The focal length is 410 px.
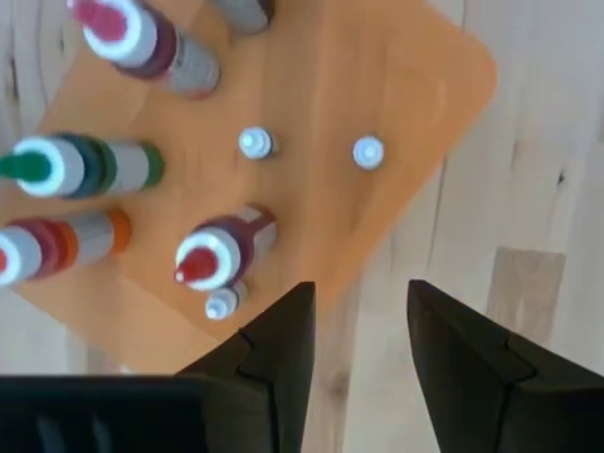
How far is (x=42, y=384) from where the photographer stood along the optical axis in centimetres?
3.7

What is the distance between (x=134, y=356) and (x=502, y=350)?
0.31 m

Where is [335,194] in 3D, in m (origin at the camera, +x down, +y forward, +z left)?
(-0.022, 0.279, -0.023)

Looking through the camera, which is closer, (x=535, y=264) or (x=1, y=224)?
(x=535, y=264)

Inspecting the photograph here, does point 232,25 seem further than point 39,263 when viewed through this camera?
Yes

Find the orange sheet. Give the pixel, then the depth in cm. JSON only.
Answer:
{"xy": [337, 76], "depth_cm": 26.7}

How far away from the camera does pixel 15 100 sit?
0.30 m

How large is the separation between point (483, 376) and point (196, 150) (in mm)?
259

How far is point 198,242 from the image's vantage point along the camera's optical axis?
0.19 metres

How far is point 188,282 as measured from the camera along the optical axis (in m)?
0.18

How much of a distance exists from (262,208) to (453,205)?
131mm

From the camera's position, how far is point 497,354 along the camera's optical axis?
0.209ft

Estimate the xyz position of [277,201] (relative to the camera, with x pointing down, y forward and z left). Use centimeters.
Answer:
(-1.7, 28.5, 1.6)

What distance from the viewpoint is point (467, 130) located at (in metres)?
0.26

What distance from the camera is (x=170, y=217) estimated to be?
11.72 inches

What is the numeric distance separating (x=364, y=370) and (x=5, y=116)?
1.041ft

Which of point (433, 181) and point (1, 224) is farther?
point (1, 224)

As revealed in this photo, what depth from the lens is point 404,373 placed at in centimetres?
29.1
